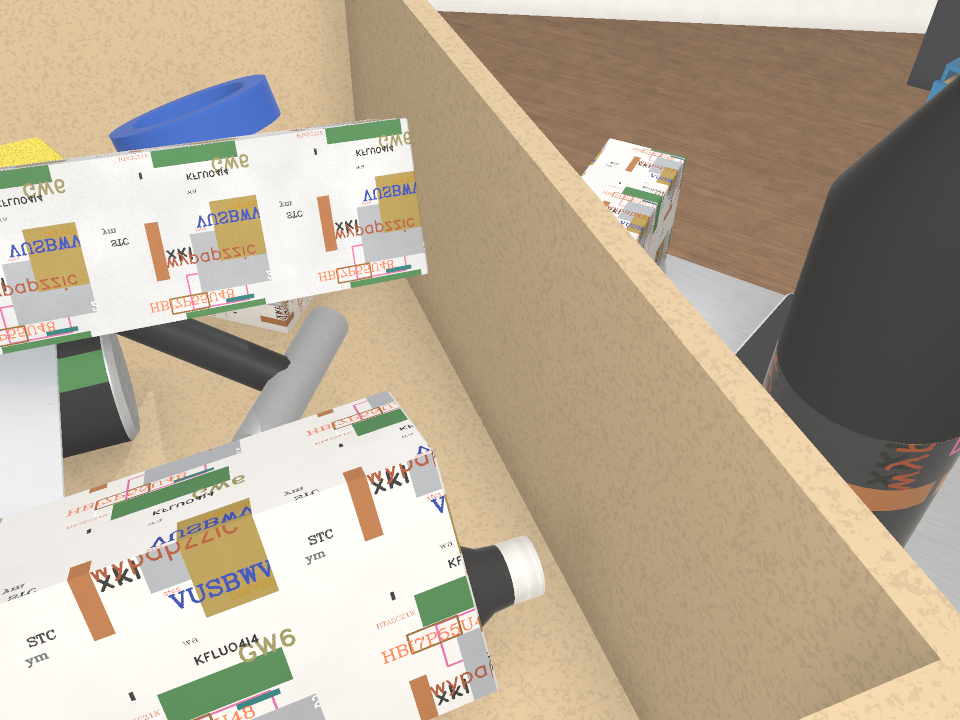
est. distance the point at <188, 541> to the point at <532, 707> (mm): 233
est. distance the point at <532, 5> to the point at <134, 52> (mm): 2914
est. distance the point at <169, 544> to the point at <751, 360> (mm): 443
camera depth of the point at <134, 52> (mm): 607
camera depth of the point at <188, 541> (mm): 261
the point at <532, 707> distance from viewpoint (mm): 430
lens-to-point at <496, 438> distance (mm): 542
